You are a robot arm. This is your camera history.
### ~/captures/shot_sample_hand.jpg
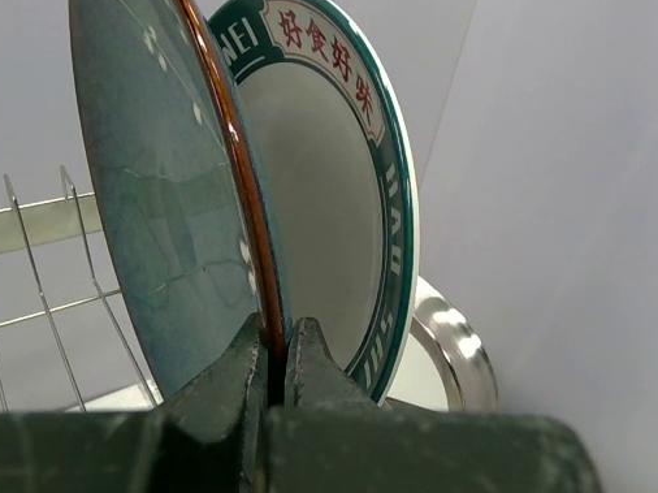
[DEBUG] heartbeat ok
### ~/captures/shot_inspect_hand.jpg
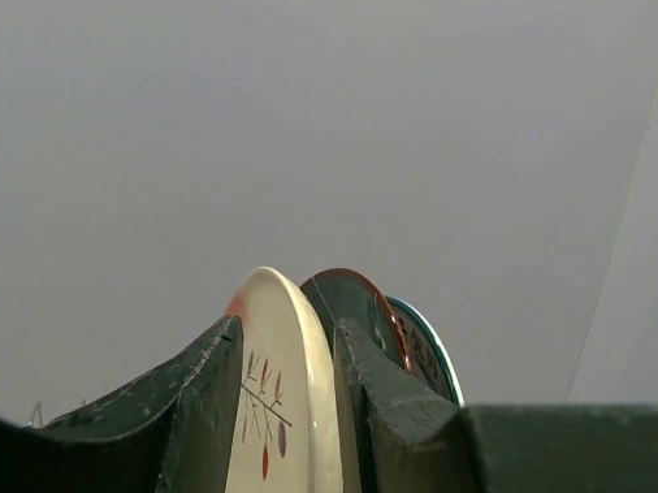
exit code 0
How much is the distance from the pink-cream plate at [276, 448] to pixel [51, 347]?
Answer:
about 335 mm
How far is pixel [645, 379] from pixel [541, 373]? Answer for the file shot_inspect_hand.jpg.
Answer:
about 112 mm
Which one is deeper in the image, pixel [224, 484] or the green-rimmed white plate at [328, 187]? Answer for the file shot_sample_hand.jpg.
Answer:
the green-rimmed white plate at [328, 187]
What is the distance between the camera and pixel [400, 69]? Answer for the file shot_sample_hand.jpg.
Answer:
about 597 mm
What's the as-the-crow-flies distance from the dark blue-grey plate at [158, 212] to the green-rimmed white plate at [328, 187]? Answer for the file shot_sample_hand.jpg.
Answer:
about 65 mm
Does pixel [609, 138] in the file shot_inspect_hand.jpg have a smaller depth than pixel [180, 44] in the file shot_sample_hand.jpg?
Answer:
nope
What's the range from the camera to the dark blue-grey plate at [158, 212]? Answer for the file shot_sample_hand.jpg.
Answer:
about 192 mm
